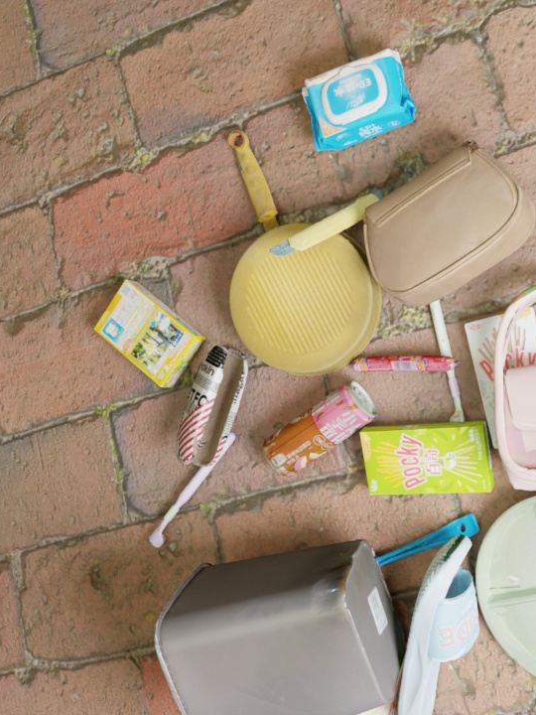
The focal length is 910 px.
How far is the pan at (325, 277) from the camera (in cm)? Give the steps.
Edges: (246, 134), (248, 350)
True size ≈ 28.1 cm
Size in the image = √((248 - 246)² + (350 - 134)²) = 216 px
Depth = focal length · true size / size in the image = 910 · 28.1 / 216 = 118.4 cm
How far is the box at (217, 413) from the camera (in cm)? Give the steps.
Edges: (229, 348), (193, 465)
True size ≈ 16.3 cm
Size in the image = √((229 - 193)² + (465 - 348)²) = 122 px
Depth = focal length · true size / size in the image = 910 · 16.3 / 122 = 121.6 cm
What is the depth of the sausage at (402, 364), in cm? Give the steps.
Edges: (350, 363), (456, 363)
True size ≈ 13.2 cm
Size in the image = 456 - 350 = 106 px
Depth = focal length · true size / size in the image = 910 · 13.2 / 106 = 113.3 cm
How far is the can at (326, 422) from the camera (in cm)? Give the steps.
Edges: (269, 464), (370, 395)
True size ≈ 15.4 cm
Size in the image = √((370 - 269)² + (464 - 395)²) = 122 px
Depth = focal length · true size / size in the image = 910 · 15.4 / 122 = 114.9 cm
